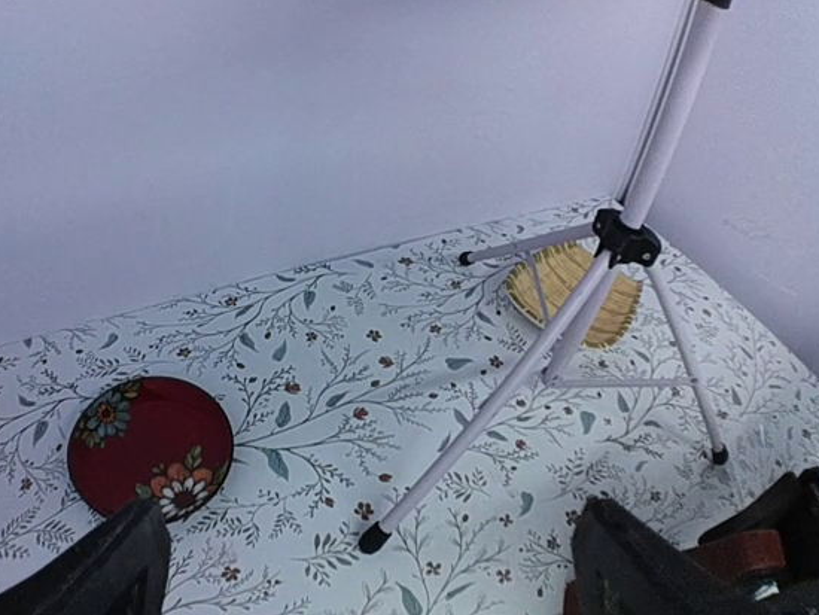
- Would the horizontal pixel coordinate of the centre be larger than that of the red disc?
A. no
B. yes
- B
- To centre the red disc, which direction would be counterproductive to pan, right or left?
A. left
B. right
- B
